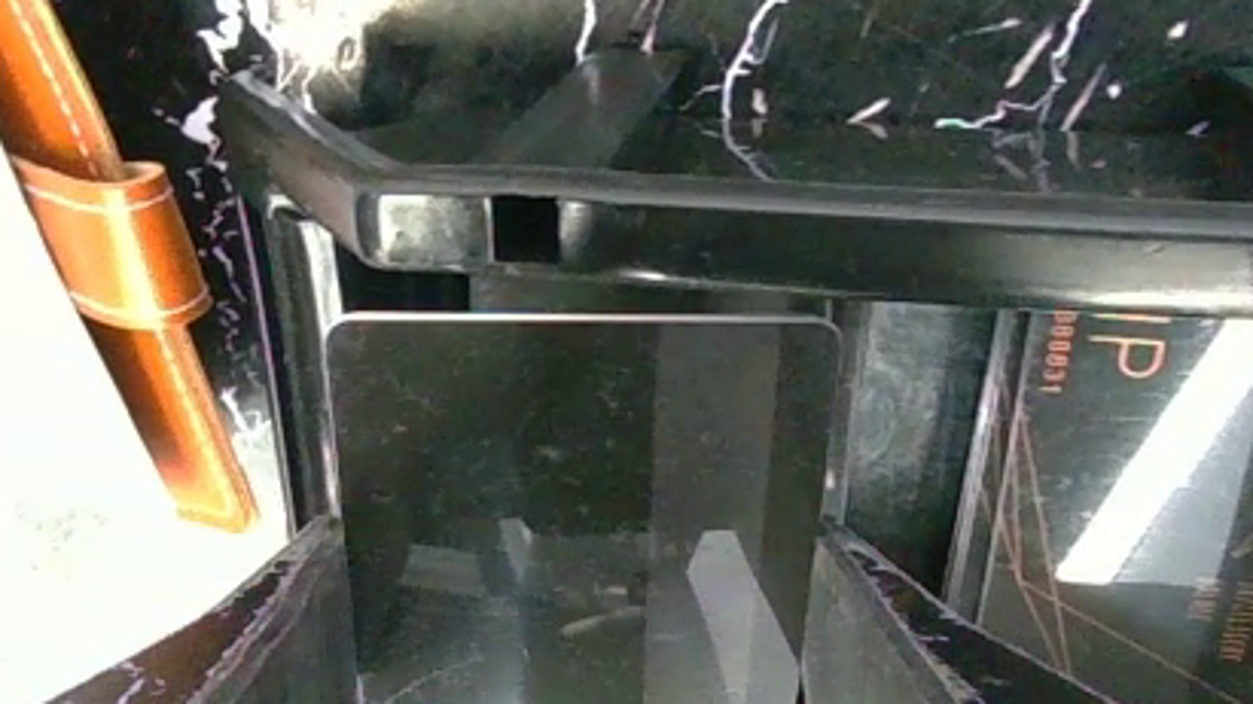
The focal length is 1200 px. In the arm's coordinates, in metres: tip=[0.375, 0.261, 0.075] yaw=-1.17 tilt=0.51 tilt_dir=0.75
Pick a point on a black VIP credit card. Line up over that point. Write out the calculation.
Black VIP credit card: at (1178, 507)
Where the gripper would land: (589, 555)
Gap right in the image ≈ 0.081 m
Gap up in the image ≈ -0.009 m (measured parallel to the ground, though from here the point appears above the landing spot)
Image right, in the arm's axes = (cos(yaw), sin(yaw)) = (cos(-1.17), sin(-1.17)) = (0.390, -0.921)
Image up, in the arm's axes = (-sin(yaw), cos(yaw)) = (0.921, 0.390)
Move = gap right × image right + gap up × image up = 0.081 × (0.390, -0.921) + (-0.009) × (0.921, 0.390) = (0.023, -0.078) m
New position = tip + move = (0.375, 0.261) + (0.023, -0.078) = (0.398, 0.183) m
Distance to move = √(0.023² + (-0.078)²) = 0.081 m
Lined up already (within 0.02 m)? 0.081 ≥ 0.02, so no
